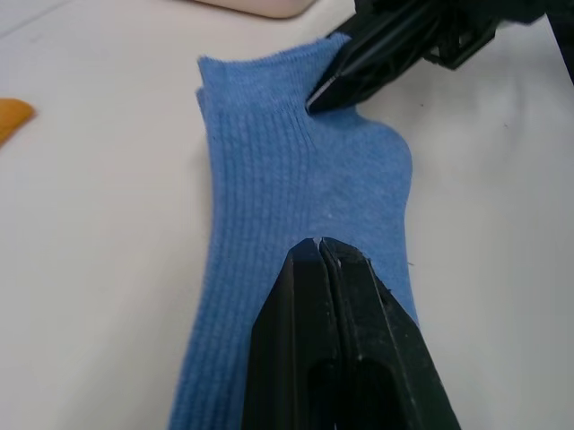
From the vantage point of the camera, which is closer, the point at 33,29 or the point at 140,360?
the point at 140,360

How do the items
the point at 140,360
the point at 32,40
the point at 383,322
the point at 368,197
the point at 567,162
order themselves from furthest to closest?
the point at 32,40 > the point at 567,162 > the point at 368,197 > the point at 140,360 > the point at 383,322

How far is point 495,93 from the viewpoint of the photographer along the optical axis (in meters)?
0.224

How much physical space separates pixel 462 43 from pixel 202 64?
11.0cm

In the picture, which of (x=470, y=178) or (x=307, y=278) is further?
(x=470, y=178)

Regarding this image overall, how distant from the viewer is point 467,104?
216 mm

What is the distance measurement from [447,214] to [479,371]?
67 millimetres

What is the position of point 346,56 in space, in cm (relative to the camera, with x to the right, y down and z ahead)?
(2.5, -6.4, 14.4)

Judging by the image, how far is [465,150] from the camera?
0.617 ft

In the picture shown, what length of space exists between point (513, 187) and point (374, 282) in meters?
0.141

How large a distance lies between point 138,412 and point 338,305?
7.5cm

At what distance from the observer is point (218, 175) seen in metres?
0.123

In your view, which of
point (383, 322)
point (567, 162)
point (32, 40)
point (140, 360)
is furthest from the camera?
point (32, 40)

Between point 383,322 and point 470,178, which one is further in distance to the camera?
point 470,178

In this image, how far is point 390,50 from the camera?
145mm

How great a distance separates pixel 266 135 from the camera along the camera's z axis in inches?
5.36

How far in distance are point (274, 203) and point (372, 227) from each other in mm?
40

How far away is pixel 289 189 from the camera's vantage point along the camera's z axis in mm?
132

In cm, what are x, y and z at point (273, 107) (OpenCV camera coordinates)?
(-0.5, -4.2, 14.0)

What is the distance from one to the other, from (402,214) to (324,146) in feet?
0.142

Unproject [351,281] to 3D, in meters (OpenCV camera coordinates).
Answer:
(0.013, 0.013, 0.069)

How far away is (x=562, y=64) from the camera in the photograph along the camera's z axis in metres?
0.251

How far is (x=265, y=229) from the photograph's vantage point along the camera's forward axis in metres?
0.119
